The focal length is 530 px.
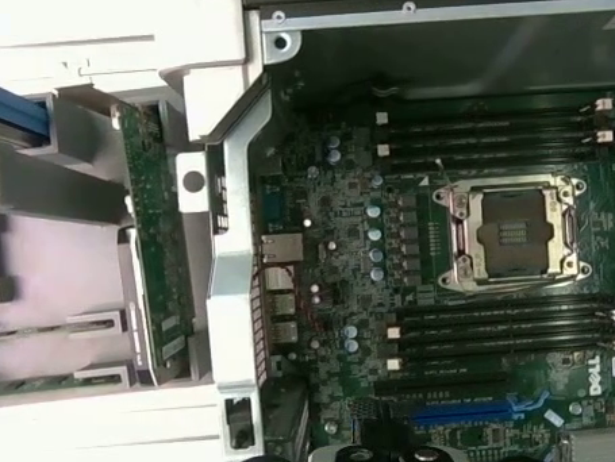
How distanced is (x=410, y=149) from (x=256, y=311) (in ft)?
0.589

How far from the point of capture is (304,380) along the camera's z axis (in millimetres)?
345

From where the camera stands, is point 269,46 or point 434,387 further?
point 434,387

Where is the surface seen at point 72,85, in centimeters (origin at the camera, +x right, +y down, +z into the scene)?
(-10.8, -6.7, 25.8)

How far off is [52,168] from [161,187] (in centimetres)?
6.0

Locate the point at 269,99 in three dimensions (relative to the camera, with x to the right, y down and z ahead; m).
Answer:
(-0.015, -0.054, 0.223)

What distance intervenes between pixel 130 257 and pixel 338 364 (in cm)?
14.7

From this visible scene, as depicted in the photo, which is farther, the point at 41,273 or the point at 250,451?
the point at 41,273

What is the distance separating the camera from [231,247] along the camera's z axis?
22.1 centimetres

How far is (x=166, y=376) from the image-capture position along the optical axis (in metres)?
0.313

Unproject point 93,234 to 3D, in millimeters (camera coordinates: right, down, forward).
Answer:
(-145, 3, 376)

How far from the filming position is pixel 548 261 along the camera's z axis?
0.337 meters

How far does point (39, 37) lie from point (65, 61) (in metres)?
0.166

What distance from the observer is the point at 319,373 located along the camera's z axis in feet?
1.149

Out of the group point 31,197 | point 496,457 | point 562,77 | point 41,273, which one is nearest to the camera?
point 31,197

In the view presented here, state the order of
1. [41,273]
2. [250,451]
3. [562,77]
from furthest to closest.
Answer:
[41,273] → [562,77] → [250,451]

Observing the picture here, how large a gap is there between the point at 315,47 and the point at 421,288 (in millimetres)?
180

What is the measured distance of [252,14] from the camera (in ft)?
0.688

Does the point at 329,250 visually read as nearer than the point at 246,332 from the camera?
No

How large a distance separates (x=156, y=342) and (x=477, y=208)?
0.699 feet

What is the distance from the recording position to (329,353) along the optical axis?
34.9 cm

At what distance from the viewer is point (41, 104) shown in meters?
0.344

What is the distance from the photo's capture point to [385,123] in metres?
0.338
